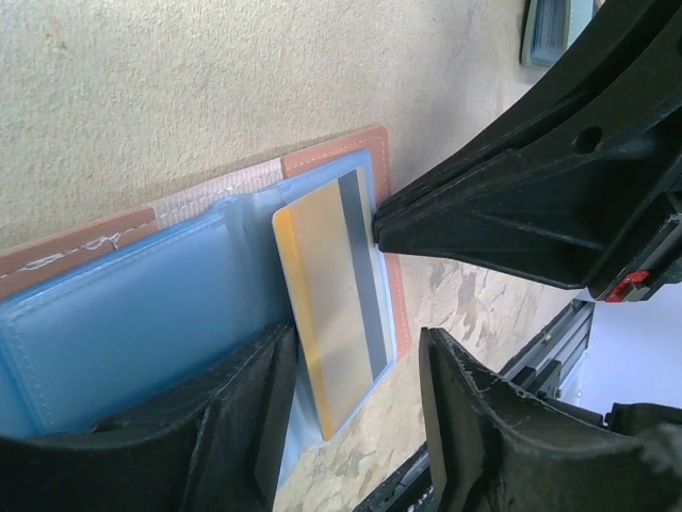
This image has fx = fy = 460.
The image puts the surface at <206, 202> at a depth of 12.7 centimeters.
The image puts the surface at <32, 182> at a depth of 9.6 centimeters.
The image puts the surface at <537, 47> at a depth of 27.6 centimeters.
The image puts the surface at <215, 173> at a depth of 12.8 centimeters.
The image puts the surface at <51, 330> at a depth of 9.9 centimeters.
